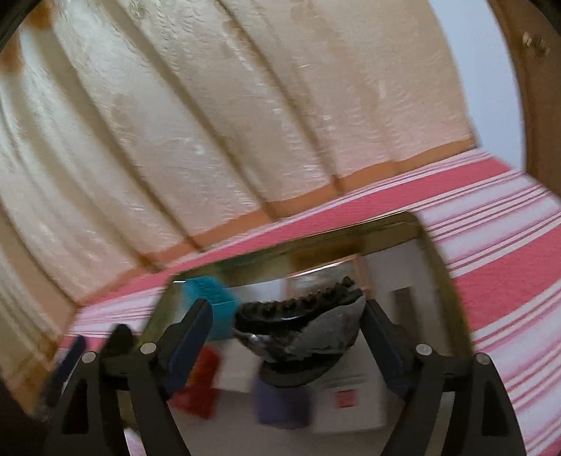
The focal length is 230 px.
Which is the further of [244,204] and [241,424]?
[244,204]

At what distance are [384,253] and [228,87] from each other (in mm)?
264

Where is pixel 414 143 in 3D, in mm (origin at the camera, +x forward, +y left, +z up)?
(281, -197, 128)

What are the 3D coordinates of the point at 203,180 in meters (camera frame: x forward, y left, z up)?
(0.321, 0.114, 0.071)

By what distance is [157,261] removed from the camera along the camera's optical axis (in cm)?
43.5

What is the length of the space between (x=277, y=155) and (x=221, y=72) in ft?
0.46

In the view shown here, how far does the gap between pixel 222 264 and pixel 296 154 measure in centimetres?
17.2

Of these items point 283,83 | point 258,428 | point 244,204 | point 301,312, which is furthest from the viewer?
point 244,204

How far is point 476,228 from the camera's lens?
0.554ft

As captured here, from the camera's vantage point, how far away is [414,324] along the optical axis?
11.2 centimetres

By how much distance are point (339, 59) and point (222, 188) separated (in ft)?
0.79

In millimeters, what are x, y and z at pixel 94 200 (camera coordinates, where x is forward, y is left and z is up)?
(358, 387, 64)

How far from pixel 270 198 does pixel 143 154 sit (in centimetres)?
21.7

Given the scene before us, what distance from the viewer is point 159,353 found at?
0.07 m

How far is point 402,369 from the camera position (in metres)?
0.06

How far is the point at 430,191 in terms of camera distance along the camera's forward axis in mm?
248

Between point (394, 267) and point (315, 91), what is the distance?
0.692 ft

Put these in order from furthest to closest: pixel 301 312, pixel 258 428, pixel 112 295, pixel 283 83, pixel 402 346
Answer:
1. pixel 112 295
2. pixel 283 83
3. pixel 258 428
4. pixel 301 312
5. pixel 402 346

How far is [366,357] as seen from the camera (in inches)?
4.36

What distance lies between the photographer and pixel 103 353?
82mm

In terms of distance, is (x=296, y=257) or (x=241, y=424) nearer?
(x=241, y=424)

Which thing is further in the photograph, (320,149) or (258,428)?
(320,149)

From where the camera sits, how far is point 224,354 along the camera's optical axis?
16.5cm
